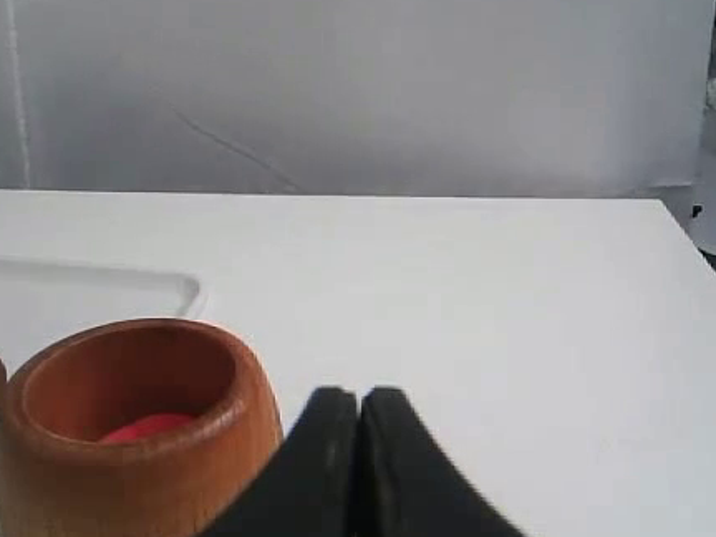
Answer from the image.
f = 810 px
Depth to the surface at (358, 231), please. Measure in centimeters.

Approximately 65.3 centimeters.

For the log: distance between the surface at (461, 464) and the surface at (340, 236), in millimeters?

Approximately 273 millimeters.

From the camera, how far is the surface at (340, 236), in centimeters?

Approximately 64.6 centimeters.

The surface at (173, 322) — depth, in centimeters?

Approximately 32.1 centimeters.

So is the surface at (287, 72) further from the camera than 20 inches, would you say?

Yes.

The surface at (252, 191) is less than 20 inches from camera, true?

No.

